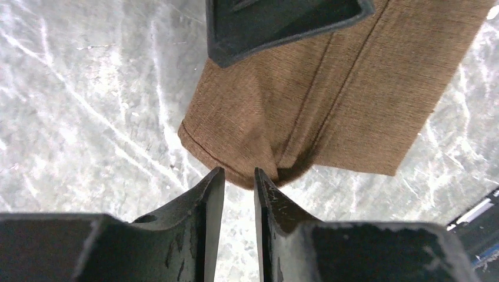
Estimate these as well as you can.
[INFO] the brown napkin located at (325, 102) separation from fingertips (mm): 79
